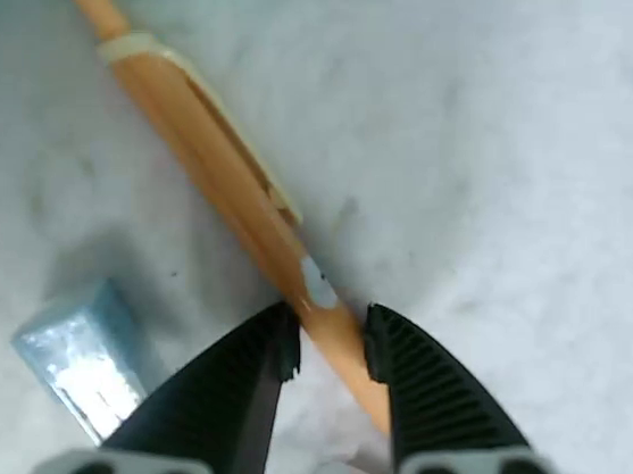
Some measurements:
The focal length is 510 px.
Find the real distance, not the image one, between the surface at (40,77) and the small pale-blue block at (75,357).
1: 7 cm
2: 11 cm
1
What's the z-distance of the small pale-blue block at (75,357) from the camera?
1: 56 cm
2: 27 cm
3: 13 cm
3
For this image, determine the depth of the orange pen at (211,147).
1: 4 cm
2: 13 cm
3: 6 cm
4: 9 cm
2
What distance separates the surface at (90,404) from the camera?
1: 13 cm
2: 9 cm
1
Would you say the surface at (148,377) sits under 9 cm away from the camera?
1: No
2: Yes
1
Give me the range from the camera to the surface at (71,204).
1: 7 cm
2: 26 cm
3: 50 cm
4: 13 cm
4
